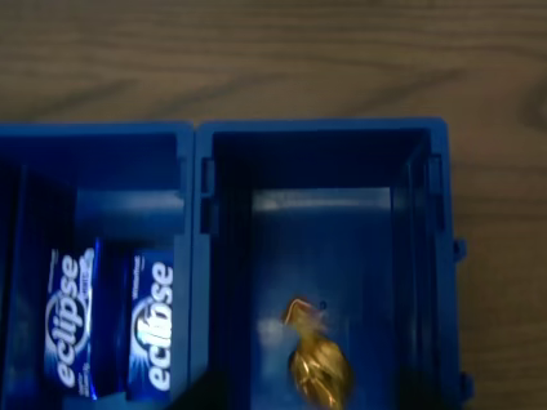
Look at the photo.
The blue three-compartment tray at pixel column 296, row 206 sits 148 mm from the gripper's fingertips.
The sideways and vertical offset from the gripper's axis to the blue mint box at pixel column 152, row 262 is 83 mm left and 38 mm down.
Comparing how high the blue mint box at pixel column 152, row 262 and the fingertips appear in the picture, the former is higher.
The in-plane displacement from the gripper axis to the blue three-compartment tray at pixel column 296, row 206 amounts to 14 mm left and 25 mm down.
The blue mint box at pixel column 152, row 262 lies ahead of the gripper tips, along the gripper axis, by 105 mm.
